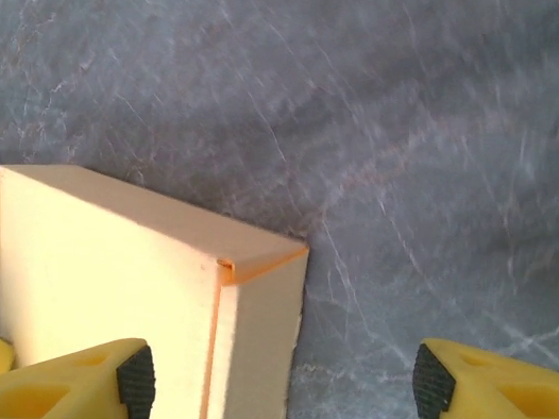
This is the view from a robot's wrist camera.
[request] How far away does the box near <108, 268> sit from the point where this was shot?
[reply] Measured from the camera, the box near <108, 268> is 5.8 in away.
[request] Guess how far the surface at <302, 400> is from the lens.
[reply] The surface at <302, 400> lies at roughly 6.1 in from the camera.
[request] When you look at this photo, can you tell me which of the two, the surface at <287, 417> or the surface at <50, 38>, is positioned farther away from the camera that took it?
[reply] Comparing the surface at <287, 417> with the surface at <50, 38>, the object at greater depth is the surface at <50, 38>.
[request] Would you say the surface at <256, 346> sits under 10 in away from the camera?
[reply] Yes.
[request] What is the distance between the surface at <243, 235> and the surface at <256, 346>, measured point to point?
[reply] The real-world distance between the surface at <243, 235> and the surface at <256, 346> is approximately 1.4 in.
[request] I'd like the distance from the camera to the surface at <90, 114>.
[reply] The z-distance from the camera to the surface at <90, 114> is 8.5 in.
[request] I want to know how far the surface at <243, 235> is from the camera.
[reply] In camera coordinates, the surface at <243, 235> has a depth of 5.7 in.
[request] Can you tell how far the surface at <323, 194> is from the camera?
[reply] Along the camera's viewing axis, the surface at <323, 194> is 5.5 in out.
